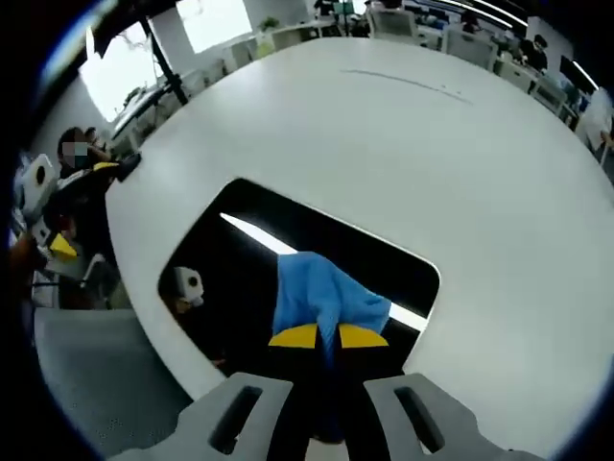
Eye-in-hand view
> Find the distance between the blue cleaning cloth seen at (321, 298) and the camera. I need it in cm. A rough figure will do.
I'd say 11 cm.
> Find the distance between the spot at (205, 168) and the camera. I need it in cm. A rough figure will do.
I'd say 24 cm.
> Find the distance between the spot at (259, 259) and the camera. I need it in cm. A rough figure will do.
I'd say 16 cm.
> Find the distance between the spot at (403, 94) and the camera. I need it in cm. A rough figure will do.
I'd say 27 cm.
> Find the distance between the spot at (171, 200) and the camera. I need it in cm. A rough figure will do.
I'd say 23 cm.
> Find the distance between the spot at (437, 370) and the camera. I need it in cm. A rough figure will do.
I'd say 10 cm.
